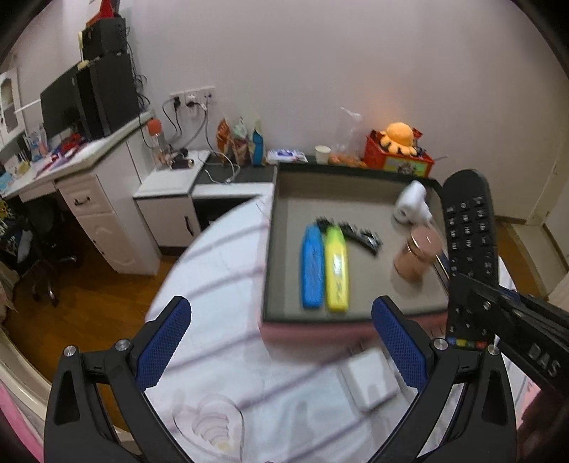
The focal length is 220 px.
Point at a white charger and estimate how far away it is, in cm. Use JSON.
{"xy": [370, 378], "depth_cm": 15.0}
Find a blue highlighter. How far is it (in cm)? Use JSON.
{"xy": [313, 264], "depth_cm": 24.1}
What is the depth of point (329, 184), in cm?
33.2
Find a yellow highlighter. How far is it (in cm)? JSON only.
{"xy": [336, 267], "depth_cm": 23.5}
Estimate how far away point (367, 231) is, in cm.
27.4
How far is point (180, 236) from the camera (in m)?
1.041
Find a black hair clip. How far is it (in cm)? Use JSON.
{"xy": [361, 237], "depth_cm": 27.1}
